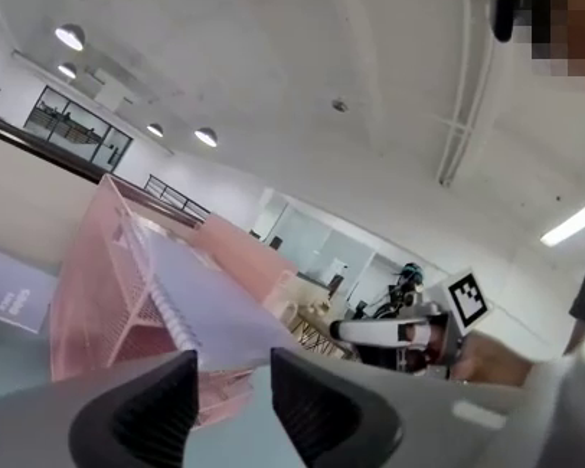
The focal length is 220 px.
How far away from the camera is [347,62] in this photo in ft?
8.356

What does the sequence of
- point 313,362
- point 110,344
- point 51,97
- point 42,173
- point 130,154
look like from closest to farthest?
1. point 313,362
2. point 110,344
3. point 42,173
4. point 51,97
5. point 130,154

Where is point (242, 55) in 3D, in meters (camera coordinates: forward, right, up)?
(2.969, -0.641, 2.973)

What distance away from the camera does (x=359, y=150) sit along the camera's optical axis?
4.087 m

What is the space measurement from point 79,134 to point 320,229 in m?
7.039

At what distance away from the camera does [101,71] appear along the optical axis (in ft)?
10.959

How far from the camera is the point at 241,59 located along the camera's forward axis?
3.062 meters

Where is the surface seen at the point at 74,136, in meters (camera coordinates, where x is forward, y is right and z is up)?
(3.696, -5.684, 2.879)

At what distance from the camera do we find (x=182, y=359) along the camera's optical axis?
2.82 inches

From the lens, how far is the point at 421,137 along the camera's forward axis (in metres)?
3.166

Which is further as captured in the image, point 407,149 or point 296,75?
point 407,149

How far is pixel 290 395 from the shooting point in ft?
0.256

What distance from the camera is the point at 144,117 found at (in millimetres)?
5071

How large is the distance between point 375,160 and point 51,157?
4.410 metres

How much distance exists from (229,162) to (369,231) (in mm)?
3511

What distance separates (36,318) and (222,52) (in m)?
4.353

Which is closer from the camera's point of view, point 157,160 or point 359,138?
point 359,138

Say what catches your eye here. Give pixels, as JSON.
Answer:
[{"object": "strip light", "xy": [572, 222]}]
